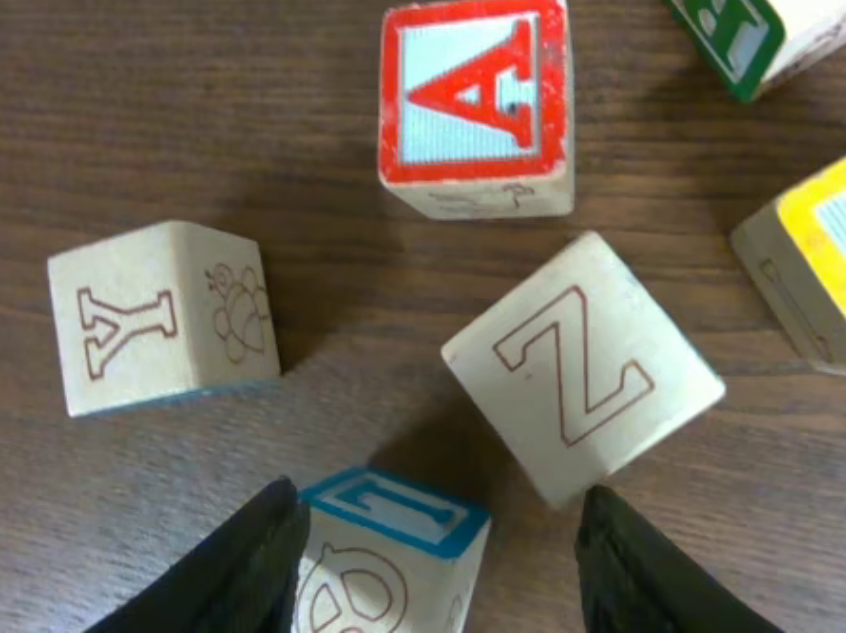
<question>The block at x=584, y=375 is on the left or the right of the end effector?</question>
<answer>right</answer>
